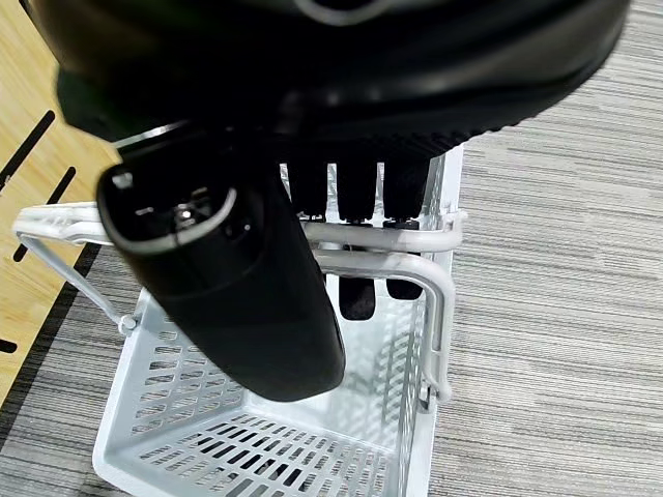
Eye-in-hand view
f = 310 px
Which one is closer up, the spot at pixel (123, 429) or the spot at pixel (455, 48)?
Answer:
The spot at pixel (455, 48) is the nearer one.
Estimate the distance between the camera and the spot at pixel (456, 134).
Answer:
I'd estimate 61 mm.
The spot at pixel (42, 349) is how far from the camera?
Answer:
Approximately 623 mm.
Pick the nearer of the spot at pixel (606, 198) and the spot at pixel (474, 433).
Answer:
The spot at pixel (474, 433) is closest.
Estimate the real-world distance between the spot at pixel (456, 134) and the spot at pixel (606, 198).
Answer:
Roughly 1050 mm in a straight line.
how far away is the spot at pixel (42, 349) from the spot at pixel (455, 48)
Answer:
~858 mm
